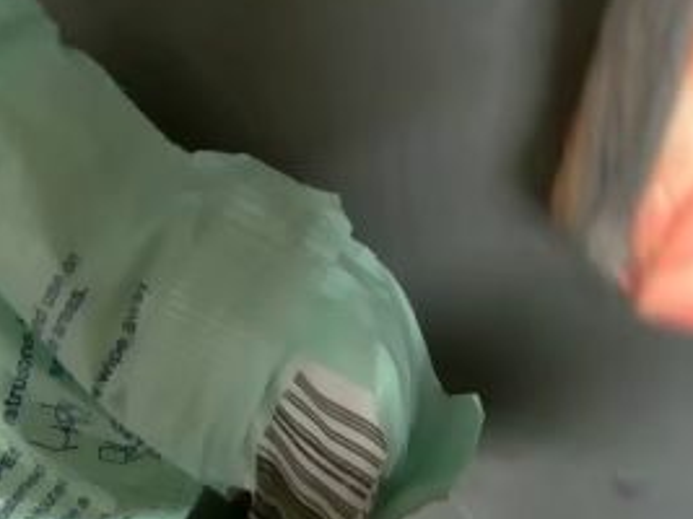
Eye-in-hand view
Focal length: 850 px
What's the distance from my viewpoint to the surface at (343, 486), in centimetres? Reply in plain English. The surface at (343, 486) lies at roughly 8.1 cm from the camera.
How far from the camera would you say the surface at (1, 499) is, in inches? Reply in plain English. From the lens, the surface at (1, 499) is about 3.9 in away.
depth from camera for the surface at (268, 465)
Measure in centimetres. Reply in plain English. Relative to the camera, the surface at (268, 465) sits at a depth of 8.4 cm.
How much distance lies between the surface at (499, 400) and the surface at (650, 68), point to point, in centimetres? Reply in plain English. The surface at (499, 400) and the surface at (650, 68) sit about 4.6 cm from each other.
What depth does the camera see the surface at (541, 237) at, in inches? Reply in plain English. From where the picture was taken, the surface at (541, 237) is about 3.9 in away.
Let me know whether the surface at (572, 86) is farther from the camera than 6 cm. Yes.
